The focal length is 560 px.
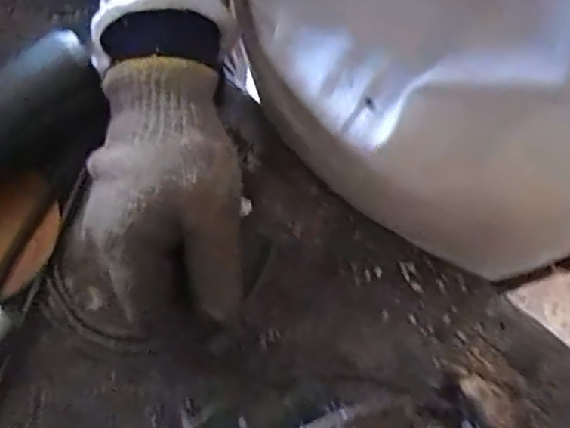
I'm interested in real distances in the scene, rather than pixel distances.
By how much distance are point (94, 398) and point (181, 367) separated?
5.6cm

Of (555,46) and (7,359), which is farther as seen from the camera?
(7,359)

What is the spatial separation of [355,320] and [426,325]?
0.043 meters

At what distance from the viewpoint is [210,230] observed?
277mm

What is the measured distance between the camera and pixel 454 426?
351 mm

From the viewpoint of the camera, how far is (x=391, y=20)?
0.788 ft

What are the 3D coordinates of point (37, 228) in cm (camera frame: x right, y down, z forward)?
(-16.0, 0.9, 34.7)

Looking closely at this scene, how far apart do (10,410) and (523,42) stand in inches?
12.99

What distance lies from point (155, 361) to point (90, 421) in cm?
5.1

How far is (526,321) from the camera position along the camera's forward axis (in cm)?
36.4

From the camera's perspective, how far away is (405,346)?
361 millimetres

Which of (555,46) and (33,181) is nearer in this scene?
(555,46)

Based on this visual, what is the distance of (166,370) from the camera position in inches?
13.50

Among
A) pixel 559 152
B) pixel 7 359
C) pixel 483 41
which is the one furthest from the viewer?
pixel 7 359

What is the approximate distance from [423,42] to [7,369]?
0.295 meters

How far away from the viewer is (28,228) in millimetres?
346

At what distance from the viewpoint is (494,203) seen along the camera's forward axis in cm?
28.9

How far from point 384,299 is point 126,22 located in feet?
0.743

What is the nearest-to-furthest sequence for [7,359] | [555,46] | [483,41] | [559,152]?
[555,46] < [483,41] < [559,152] < [7,359]

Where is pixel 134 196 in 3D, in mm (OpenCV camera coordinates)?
(-75, -9, 268)

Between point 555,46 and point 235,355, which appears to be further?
point 235,355

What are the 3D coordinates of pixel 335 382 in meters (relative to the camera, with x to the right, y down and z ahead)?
(0.029, 0.102, 0.355)

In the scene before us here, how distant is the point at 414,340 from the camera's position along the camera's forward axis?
36.1 cm
